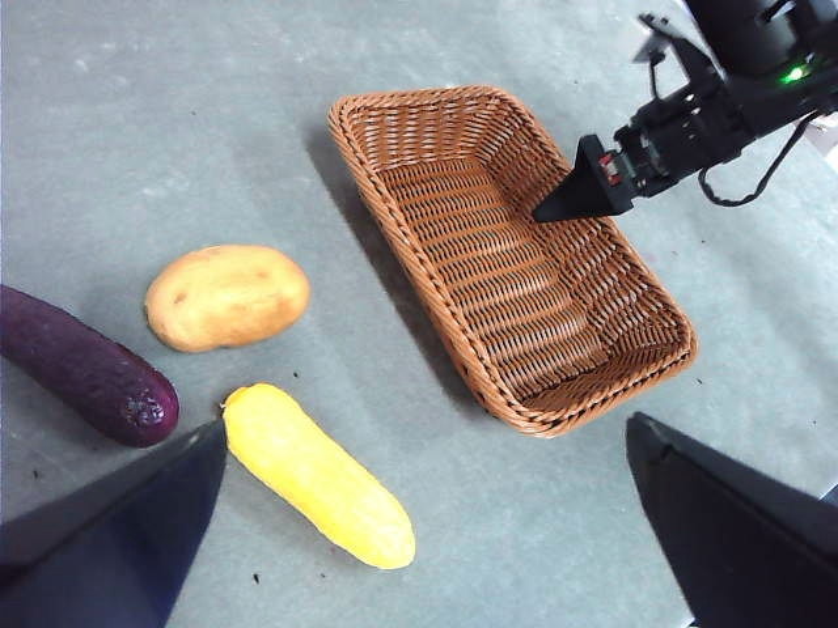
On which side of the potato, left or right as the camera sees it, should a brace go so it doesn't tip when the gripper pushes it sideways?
left
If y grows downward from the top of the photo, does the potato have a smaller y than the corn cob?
yes
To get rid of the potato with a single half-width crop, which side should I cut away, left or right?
left
